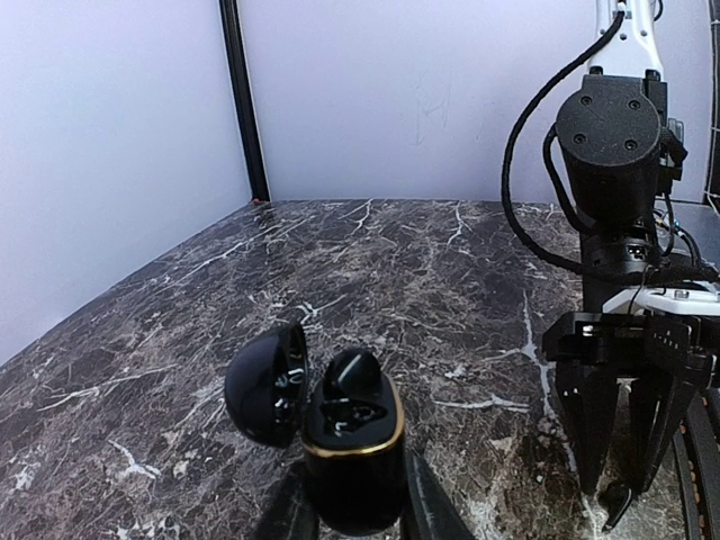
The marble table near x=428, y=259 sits 48.0 cm from the camera.
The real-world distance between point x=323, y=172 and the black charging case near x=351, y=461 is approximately 82.8 cm.
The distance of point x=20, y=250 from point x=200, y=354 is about 35.0 cm.
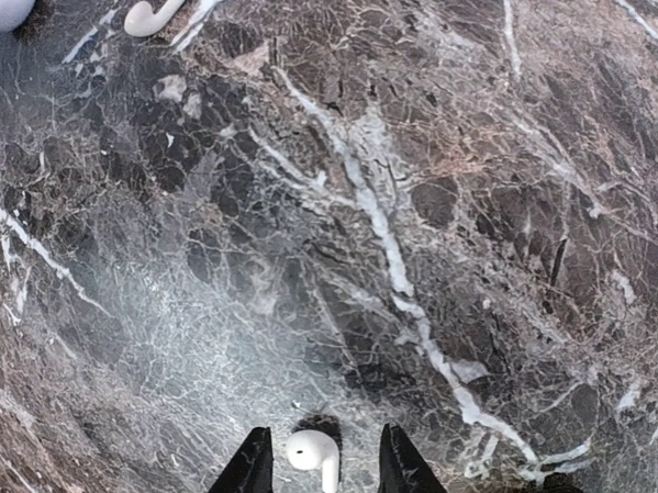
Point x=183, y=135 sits 13.4 cm from the camera.
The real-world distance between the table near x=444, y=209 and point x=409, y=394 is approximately 6.5 cm.
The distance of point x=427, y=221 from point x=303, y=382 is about 7.1 cm.
